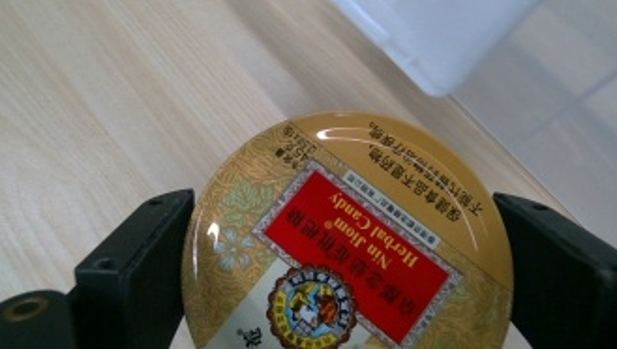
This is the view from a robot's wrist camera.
camera range to point column 501, row 83: 7.2 in.
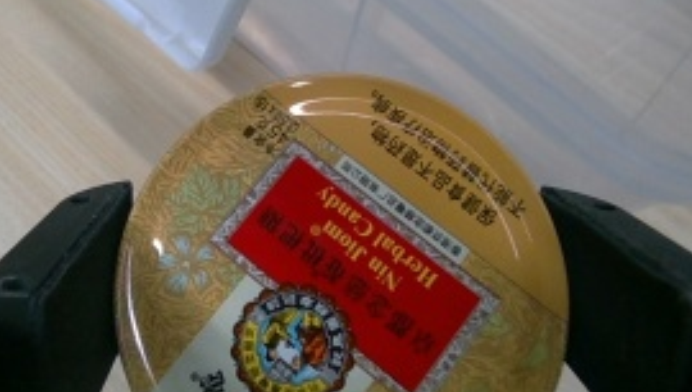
camera range to point column 388, row 239: 3.2 in.
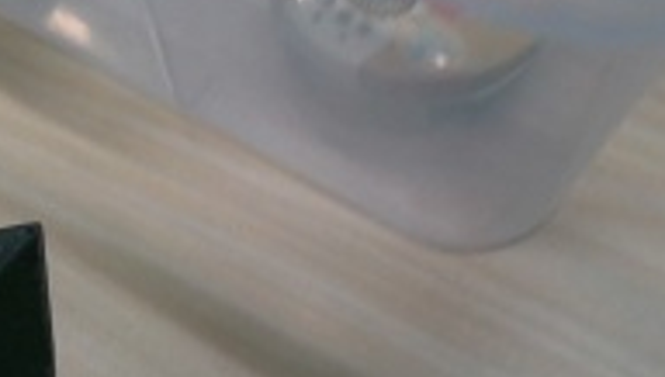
camera range to point column 573, row 202: 7.3 in.
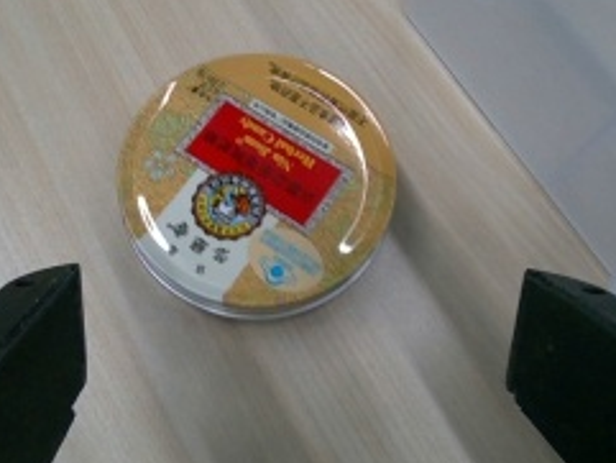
camera range to point column 325, row 95: 5.9 in.
